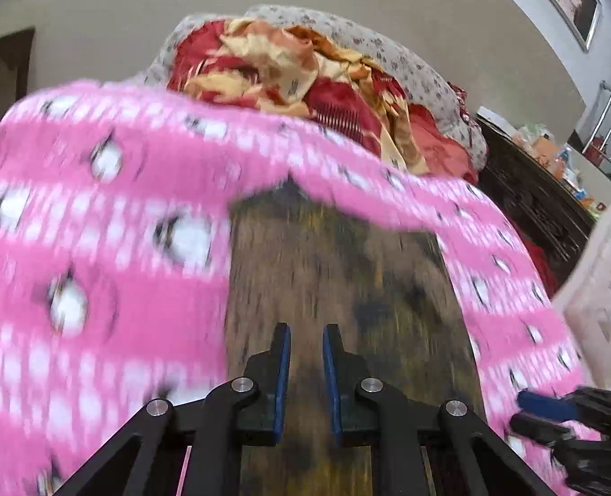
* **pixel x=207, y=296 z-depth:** 7.7 inches
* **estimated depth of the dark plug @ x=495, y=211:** dark plug not found
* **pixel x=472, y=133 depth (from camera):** 37.9 inches
